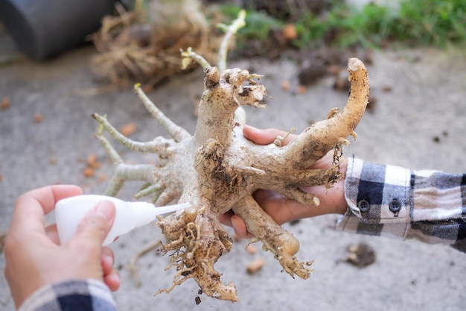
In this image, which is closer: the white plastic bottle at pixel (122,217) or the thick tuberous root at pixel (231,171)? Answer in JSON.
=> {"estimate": "white plastic bottle"}
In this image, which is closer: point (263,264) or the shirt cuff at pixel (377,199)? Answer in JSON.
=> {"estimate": "shirt cuff at pixel (377,199)"}
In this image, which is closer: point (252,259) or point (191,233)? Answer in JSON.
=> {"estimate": "point (191,233)"}
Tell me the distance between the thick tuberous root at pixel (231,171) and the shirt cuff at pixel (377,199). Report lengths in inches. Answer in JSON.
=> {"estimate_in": 7.2}
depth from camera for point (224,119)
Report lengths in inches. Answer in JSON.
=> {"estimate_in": 28.8}
